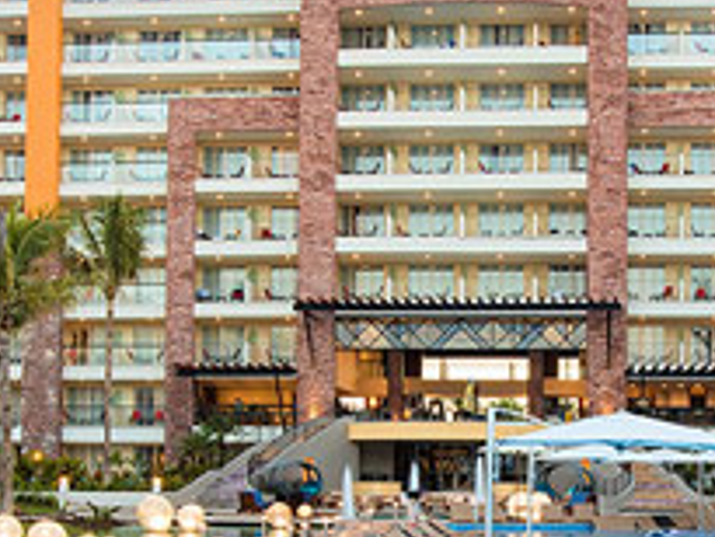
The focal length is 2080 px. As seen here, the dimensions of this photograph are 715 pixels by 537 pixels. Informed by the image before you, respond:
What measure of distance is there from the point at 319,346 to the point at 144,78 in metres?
12.3

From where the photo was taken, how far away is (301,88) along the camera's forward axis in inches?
2485

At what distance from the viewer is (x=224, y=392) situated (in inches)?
2591

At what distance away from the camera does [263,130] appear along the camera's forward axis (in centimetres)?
6403

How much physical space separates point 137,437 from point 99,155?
31.9ft

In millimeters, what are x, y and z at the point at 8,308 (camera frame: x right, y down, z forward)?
(-6900, 787, 41834)

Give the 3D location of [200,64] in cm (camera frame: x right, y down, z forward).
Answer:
(-500, -655, 6697)

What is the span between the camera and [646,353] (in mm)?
63889

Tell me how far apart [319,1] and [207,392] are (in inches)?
498

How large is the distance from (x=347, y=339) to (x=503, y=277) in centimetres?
567

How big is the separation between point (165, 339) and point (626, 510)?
21975mm

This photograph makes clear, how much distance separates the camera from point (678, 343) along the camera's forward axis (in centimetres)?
6389

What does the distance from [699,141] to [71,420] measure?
21.6m

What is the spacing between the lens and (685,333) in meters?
64.0

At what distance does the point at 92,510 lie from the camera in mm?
44470

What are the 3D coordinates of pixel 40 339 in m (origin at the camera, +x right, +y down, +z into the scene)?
(-9.76, 2.19, 65.00)

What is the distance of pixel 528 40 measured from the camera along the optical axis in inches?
2587

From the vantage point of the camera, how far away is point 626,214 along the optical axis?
62945 mm
